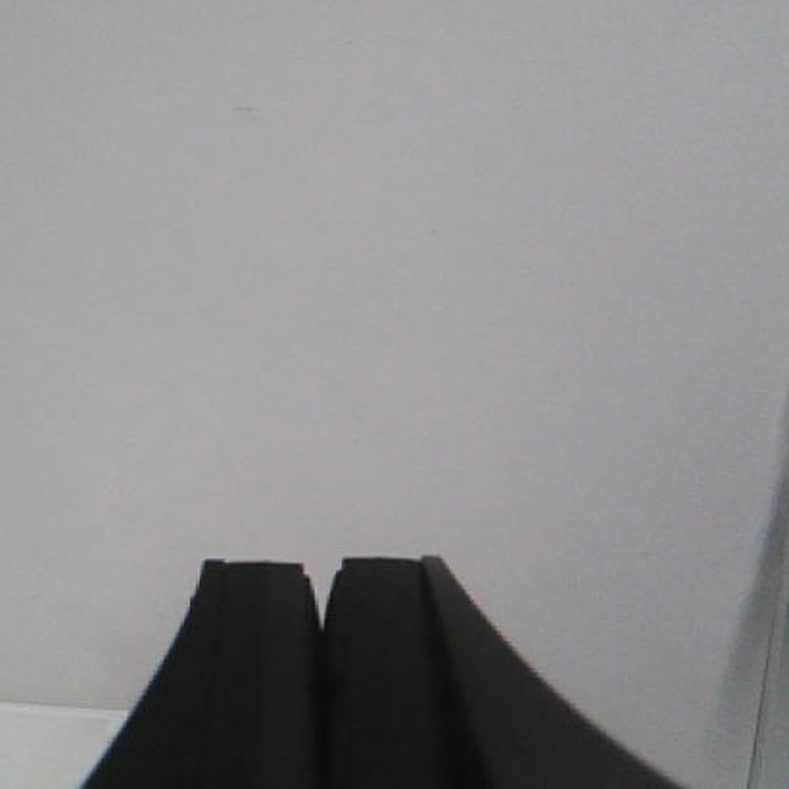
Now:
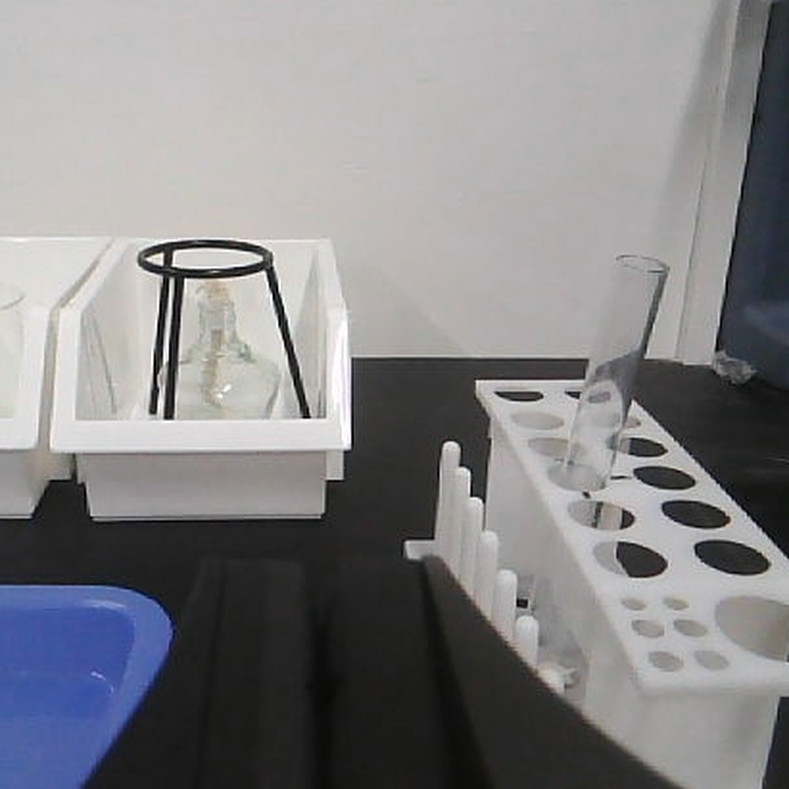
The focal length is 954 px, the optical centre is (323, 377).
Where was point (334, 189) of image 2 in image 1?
hidden
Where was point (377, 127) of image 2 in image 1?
hidden
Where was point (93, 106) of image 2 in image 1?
[131, 563]
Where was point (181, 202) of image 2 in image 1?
hidden
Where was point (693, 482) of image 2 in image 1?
out of view
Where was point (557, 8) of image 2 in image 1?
[604, 502]
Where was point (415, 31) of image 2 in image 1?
[458, 513]
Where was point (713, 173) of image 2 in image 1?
[775, 675]
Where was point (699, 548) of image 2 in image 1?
out of view
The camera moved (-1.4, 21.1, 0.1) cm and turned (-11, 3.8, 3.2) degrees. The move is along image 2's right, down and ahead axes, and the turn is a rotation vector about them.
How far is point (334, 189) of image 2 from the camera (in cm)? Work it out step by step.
In image 1: hidden, so can't triangulate
Estimated depth ≈ 73.0 cm
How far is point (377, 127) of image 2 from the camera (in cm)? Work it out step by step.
In image 1: hidden, so can't triangulate
Estimated depth ≈ 71.4 cm
